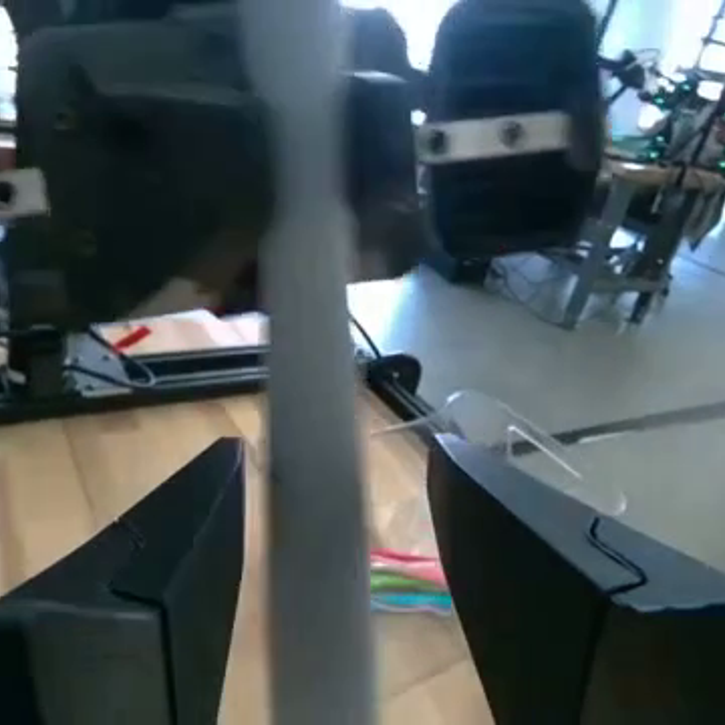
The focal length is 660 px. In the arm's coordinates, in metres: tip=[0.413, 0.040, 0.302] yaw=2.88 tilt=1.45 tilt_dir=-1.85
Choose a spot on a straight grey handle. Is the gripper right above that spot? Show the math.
Straight grey handle: at (301, 363)
Where the gripper would land: (349, 470)
Offset right in the image ≈ -0.010 m
Offset up in the image ≈ -0.001 m
Image right, in the arm's axes = (cos(yaw), sin(yaw)) = (cos(2.88), sin(2.88)) = (-0.966, 0.259)
Image up, in the arm's axes = (-sin(yaw), cos(yaw)) = (-0.259, -0.966)
Move = offset right × image right + offset up × image up = -0.010 × (-0.966, 0.259) + (-0.001) × (-0.259, -0.966) = (0.010, -0.002) m
Goal = tip + move = (0.413, 0.040) + (0.010, -0.002) = (0.423, 0.038) m
Distance to move = √(0.010² + (-0.002)²) = 0.010 m
Lined up (within 0.02 m)? 0.010 < 0.02, so yes
